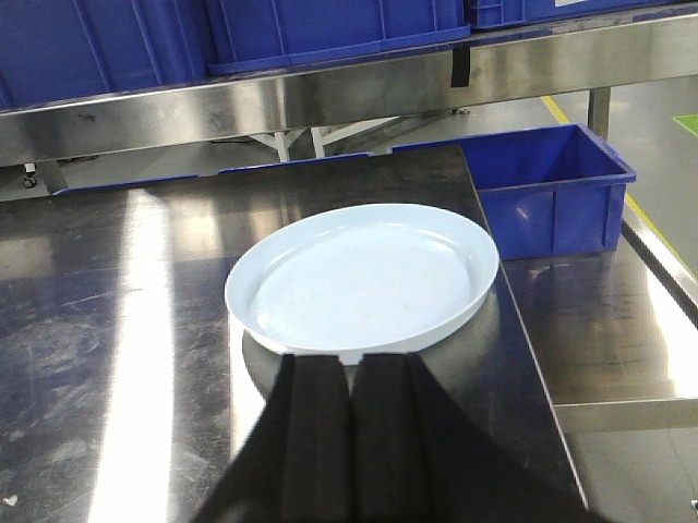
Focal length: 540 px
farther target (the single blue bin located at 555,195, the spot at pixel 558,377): the single blue bin located at 555,195
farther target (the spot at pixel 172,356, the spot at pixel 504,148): the spot at pixel 504,148
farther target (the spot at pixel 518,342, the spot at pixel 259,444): the spot at pixel 518,342
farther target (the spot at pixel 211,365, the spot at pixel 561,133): the spot at pixel 561,133
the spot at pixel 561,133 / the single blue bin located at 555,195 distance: 29.4 cm
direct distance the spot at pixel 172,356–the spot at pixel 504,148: 114.8 cm
